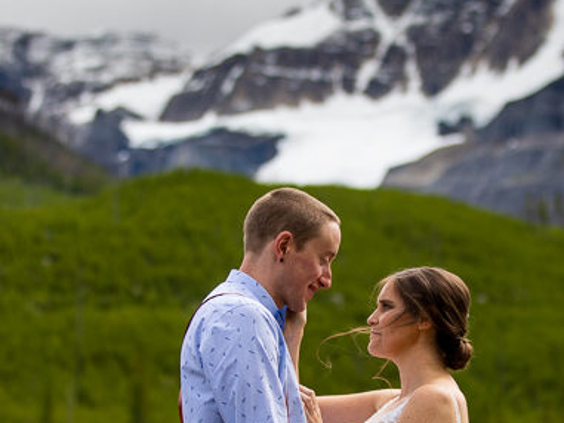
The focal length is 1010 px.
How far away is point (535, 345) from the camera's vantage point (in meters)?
66.0

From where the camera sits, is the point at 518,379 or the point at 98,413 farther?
the point at 518,379

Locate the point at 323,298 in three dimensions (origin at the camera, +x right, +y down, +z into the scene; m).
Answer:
(2.96, 6.19, 71.43)

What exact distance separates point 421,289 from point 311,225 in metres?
0.55

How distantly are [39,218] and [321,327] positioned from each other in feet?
92.0

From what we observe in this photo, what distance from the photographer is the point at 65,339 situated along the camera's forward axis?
58.0 meters

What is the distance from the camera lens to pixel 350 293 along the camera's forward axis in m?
73.5

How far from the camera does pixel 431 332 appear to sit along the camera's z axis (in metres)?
3.94

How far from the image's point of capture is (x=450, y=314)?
3860 millimetres

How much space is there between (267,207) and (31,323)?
58229 mm

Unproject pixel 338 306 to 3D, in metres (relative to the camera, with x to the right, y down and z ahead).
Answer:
(3.92, 6.65, 69.58)

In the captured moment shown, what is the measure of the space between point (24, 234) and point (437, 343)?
2882 inches

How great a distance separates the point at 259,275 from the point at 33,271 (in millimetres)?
67531

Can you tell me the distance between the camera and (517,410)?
56.1m

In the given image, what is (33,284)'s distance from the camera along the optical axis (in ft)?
219

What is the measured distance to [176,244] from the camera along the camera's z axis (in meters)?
77.5

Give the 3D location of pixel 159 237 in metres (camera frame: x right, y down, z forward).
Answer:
(-9.59, 2.06, 78.79)

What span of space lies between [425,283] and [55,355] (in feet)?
177

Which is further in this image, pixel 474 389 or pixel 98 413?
pixel 474 389

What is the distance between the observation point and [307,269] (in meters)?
3.68

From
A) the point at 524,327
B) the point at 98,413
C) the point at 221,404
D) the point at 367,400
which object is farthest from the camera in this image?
the point at 524,327

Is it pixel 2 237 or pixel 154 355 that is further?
pixel 2 237

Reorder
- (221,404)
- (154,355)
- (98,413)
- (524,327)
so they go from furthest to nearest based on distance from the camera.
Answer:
1. (524,327)
2. (154,355)
3. (98,413)
4. (221,404)
